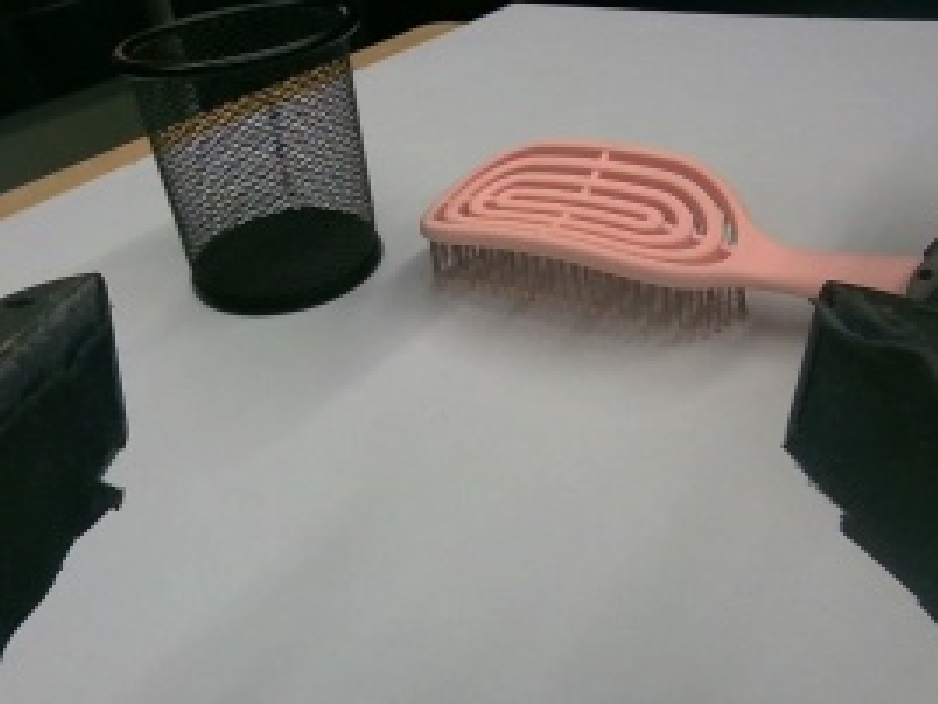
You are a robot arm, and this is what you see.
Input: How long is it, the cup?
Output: 127 millimeters
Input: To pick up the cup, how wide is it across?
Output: 76 millimeters
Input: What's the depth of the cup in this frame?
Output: 249 millimeters
